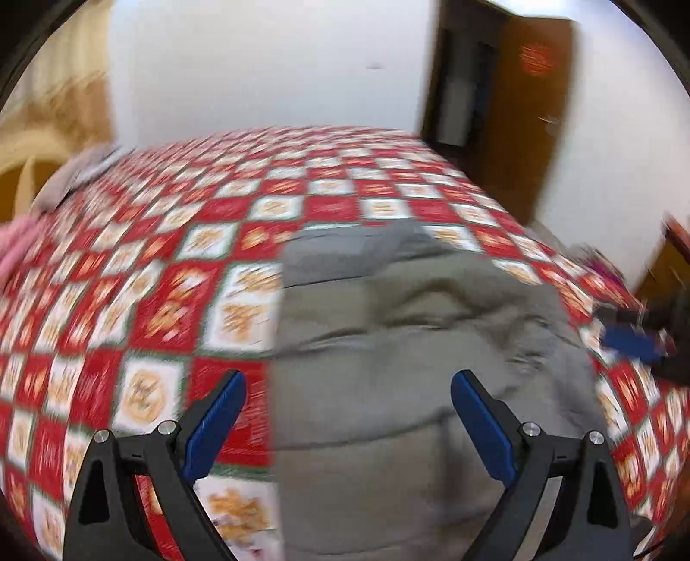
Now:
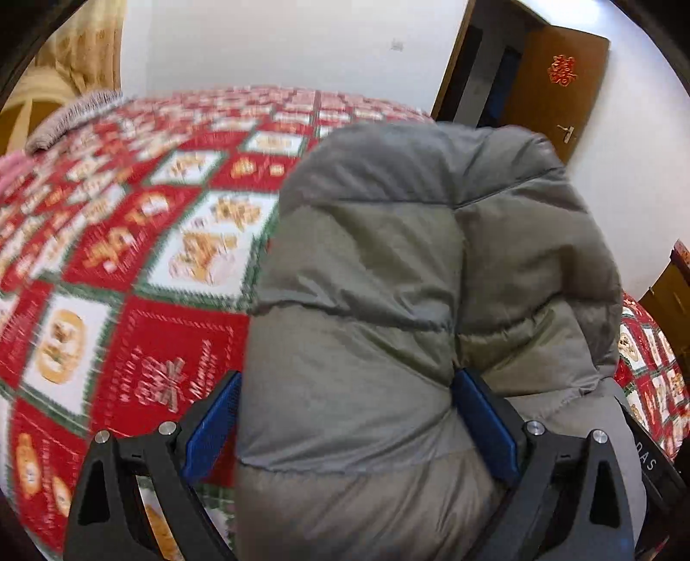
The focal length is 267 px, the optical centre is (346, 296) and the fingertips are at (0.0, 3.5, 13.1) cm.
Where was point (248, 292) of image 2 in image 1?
[278, 345]
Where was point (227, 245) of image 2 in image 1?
[256, 311]
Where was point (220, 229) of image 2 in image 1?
[247, 298]
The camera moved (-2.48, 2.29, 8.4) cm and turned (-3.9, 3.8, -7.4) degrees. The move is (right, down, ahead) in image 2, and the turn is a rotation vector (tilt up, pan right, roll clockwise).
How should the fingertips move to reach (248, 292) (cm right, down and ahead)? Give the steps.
In image 1: (278, 345)
Lens distortion: too large to triangulate
Depth by eye ≈ 16.1 cm
Right of the camera ≈ -6.2 cm
Down from the camera ≈ -0.3 cm
Offset = (right, down, depth) - fingertips = (-6.2, -0.3, 16.1) - (0.0, 3.5, 13.1) = (-6.2, -3.8, 3.0) cm
Between the fingers? no
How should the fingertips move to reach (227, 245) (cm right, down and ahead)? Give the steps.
In image 1: (256, 311)
Lens distortion: too large to triangulate
Depth by eye ≈ 18.4 cm
Right of the camera ≈ -9.0 cm
Down from the camera ≈ -3.9 cm
Offset = (right, down, depth) - fingertips = (-9.0, -3.9, 18.4) - (0.0, 3.5, 13.1) = (-9.0, -7.4, 5.3) cm
Between the fingers? no
